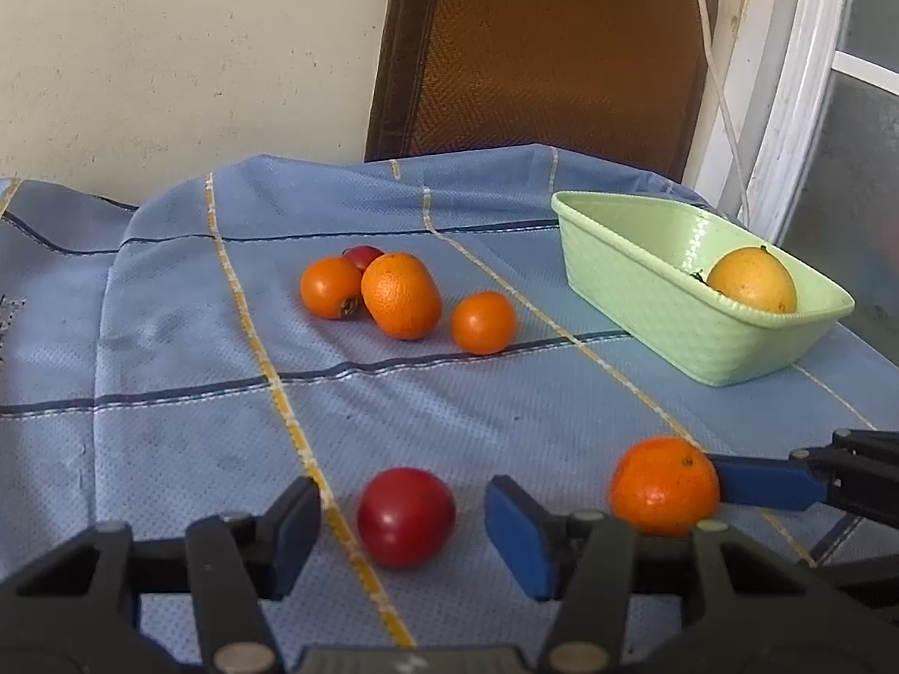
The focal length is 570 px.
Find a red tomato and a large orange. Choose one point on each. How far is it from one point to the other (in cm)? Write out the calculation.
Red tomato: at (407, 508), depth ≈ 13.9 cm
Large orange: at (403, 300), depth ≈ 24.0 cm
Offset across the image ≈ 6.3 cm
Depth offset = 24.0 − 13.9 = 10.1 cm
Distance = √(offset across the image² + depth offset²) = √(6.3² + 10.1²) = 11.9 cm
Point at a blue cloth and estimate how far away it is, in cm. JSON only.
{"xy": [91, 375], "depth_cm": 20.1}
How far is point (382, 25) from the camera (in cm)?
38.5
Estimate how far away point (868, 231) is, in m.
0.430
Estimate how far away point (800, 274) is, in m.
0.324
